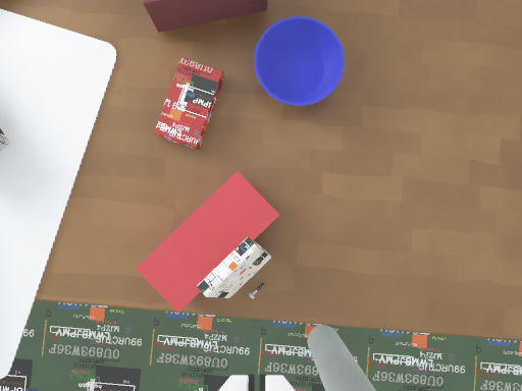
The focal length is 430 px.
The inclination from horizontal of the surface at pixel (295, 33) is 54°.
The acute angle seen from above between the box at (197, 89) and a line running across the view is 71°.
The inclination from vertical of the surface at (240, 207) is 90°.
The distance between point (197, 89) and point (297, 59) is 10 centimetres.
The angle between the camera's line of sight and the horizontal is 87°.
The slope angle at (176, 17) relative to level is 90°.
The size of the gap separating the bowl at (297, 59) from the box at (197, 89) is 3 centimetres.
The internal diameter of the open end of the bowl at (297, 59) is 8 centimetres.
